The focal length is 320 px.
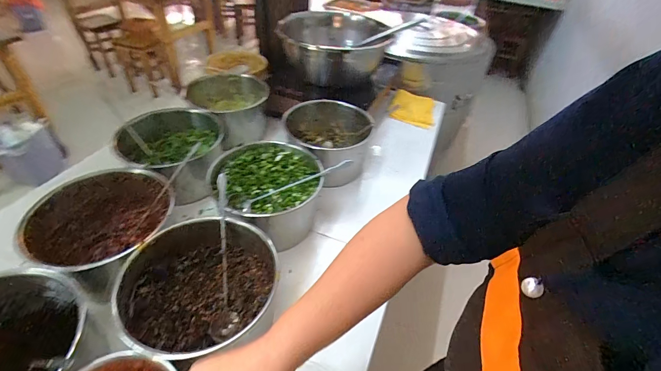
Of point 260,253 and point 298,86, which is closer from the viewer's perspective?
point 260,253

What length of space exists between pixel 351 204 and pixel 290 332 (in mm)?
495

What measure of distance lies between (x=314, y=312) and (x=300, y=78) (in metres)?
0.962

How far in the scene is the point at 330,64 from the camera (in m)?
0.950

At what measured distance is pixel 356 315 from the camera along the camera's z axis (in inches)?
12.94

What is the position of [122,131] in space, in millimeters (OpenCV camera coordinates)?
(-442, -114, 686)

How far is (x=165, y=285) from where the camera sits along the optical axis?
1.630 feet

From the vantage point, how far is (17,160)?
165.7cm

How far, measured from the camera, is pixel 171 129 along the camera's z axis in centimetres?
78.5

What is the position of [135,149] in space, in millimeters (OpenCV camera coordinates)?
(-430, -80, 712)

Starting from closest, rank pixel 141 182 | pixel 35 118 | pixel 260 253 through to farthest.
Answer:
pixel 260 253
pixel 141 182
pixel 35 118

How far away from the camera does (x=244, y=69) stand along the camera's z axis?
3.633ft

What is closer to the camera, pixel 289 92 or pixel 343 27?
pixel 289 92

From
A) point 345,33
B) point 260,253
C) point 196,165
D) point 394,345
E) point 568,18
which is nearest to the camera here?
point 260,253

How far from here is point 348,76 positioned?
1.049 meters

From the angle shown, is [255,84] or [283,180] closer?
[283,180]

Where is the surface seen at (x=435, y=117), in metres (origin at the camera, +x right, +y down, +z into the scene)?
(0.351, -0.229, 1.080)

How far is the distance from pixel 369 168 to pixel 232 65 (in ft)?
2.187

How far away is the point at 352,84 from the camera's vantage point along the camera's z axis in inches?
43.99

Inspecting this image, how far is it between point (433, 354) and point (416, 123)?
2.570 feet

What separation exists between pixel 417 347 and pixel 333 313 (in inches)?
36.89

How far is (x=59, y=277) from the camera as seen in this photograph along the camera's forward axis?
453 mm

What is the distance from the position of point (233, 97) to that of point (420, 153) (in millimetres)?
583
